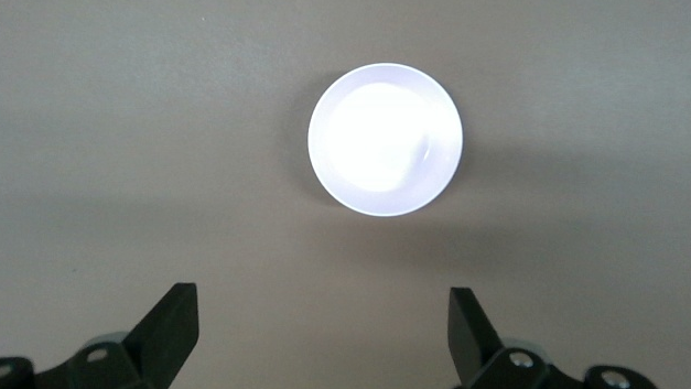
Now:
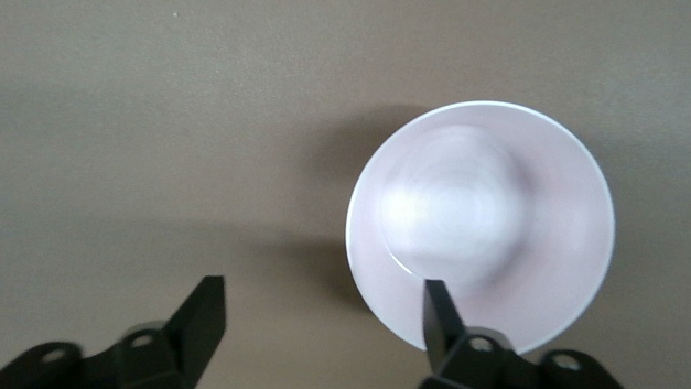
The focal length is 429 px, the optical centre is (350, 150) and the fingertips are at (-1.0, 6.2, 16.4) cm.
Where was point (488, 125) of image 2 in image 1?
[390, 80]
